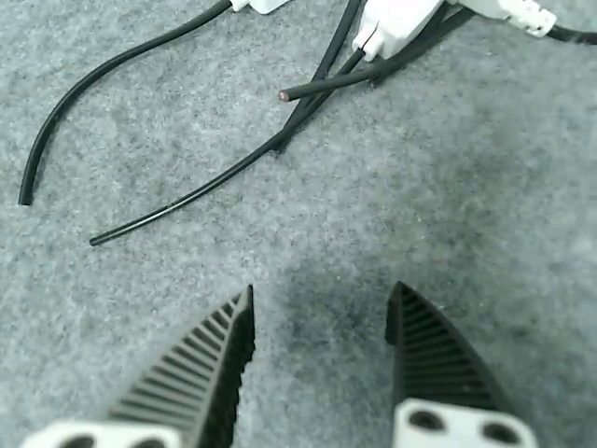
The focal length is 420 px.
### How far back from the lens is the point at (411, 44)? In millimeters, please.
139 millimeters

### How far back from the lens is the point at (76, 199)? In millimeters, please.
146 millimeters

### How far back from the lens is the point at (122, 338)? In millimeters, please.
134 millimeters

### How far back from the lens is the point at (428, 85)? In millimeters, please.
139 millimeters

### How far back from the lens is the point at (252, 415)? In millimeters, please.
123 millimeters

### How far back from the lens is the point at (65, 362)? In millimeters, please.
134 millimeters

